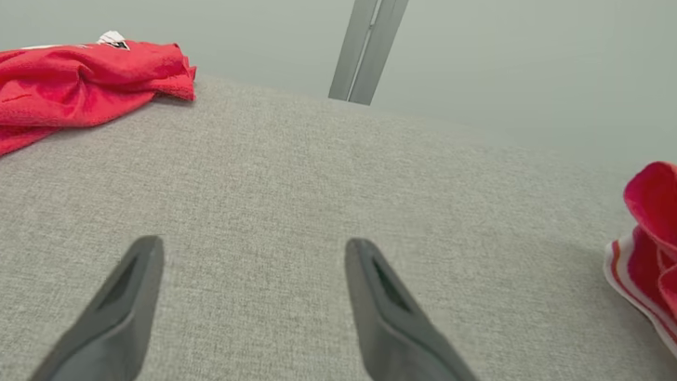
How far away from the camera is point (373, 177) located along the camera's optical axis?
0.327 metres

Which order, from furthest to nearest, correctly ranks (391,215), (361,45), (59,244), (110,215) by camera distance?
(361,45)
(391,215)
(110,215)
(59,244)

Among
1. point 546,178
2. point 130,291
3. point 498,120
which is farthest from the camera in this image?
point 498,120

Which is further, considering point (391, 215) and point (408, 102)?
point (408, 102)

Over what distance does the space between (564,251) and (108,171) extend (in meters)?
0.288

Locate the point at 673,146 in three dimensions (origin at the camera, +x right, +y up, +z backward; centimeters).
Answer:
(55.4, 7.1, -88.0)

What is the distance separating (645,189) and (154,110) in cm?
31.0

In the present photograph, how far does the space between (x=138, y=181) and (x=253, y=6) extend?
51.5 centimetres

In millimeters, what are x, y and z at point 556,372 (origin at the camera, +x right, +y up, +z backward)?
(101, -86, -230)

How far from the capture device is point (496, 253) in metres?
0.292

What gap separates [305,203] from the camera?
279mm

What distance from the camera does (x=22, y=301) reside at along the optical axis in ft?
0.555

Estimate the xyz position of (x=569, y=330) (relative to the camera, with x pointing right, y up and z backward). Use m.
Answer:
(0.118, -0.073, -0.256)

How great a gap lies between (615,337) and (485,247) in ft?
0.255

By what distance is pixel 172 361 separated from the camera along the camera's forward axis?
6.76 inches

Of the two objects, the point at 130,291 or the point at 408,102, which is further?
the point at 408,102

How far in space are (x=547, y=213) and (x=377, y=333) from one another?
30.3 centimetres

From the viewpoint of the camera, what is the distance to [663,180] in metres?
0.271

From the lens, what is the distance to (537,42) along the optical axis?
761mm

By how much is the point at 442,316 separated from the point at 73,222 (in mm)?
194

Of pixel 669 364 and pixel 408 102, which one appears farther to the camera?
pixel 408 102

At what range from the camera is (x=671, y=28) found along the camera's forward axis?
76.6 cm

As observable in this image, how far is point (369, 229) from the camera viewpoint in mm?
276
